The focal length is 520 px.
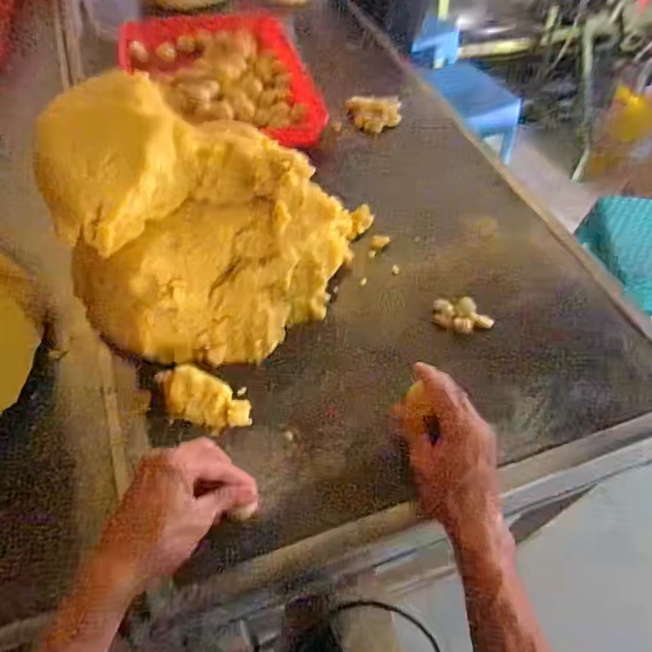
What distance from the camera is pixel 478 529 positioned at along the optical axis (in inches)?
17.04

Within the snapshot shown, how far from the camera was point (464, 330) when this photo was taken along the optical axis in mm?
606

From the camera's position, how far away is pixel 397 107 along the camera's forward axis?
2.886 feet

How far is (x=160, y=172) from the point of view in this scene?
49.4cm

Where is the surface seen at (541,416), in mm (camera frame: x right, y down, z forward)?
(229, 96, 554)

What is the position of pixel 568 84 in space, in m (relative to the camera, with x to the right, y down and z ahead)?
(0.894, -0.888, 1.919)

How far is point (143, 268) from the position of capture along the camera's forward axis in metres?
0.504

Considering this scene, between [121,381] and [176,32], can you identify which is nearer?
[121,381]

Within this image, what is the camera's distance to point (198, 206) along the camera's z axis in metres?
0.540

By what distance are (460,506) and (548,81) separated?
1974mm

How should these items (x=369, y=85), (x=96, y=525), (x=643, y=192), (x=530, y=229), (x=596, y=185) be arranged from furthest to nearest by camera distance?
(x=596, y=185)
(x=643, y=192)
(x=369, y=85)
(x=530, y=229)
(x=96, y=525)

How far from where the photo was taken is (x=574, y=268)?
2.211 feet

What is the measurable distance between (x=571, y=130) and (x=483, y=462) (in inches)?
77.72

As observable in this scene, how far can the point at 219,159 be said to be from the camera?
53.9cm

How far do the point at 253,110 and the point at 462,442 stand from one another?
24.42 inches

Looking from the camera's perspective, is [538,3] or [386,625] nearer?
[386,625]

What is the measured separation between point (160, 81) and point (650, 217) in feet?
3.370

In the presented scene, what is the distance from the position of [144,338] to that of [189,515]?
20.3 cm

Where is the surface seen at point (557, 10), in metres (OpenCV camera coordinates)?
(0.822, -1.120, 1.848)

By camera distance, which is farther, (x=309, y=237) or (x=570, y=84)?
(x=570, y=84)

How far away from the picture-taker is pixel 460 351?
614mm

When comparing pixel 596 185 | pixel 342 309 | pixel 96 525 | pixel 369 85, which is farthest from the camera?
pixel 596 185

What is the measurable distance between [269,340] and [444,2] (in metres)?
1.770
